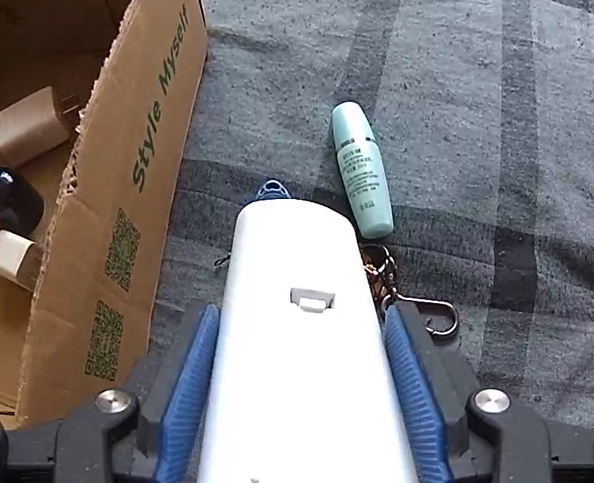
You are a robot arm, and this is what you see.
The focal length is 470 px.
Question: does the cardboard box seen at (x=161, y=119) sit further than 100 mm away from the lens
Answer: Yep

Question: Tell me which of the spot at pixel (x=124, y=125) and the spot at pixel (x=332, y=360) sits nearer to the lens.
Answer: The spot at pixel (x=332, y=360)

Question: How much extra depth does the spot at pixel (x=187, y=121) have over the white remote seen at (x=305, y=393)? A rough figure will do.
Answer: 196 mm

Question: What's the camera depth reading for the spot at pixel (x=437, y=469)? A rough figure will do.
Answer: 75 mm

